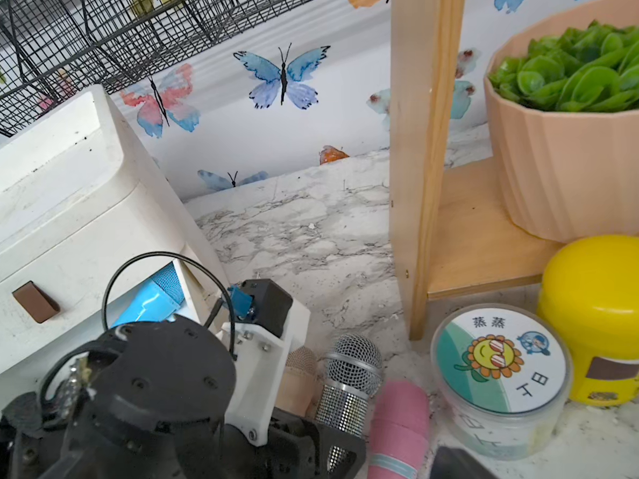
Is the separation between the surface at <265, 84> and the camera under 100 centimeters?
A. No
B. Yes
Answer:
B
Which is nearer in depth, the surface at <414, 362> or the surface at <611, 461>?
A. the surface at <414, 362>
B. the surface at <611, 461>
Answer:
B
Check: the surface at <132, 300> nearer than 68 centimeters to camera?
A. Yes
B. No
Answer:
A
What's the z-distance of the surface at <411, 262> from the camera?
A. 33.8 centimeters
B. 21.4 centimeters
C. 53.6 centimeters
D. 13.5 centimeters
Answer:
A
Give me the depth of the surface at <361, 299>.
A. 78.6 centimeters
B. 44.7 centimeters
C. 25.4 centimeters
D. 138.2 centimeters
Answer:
B
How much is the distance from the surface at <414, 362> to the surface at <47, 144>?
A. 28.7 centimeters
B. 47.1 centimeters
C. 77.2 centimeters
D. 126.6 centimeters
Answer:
B
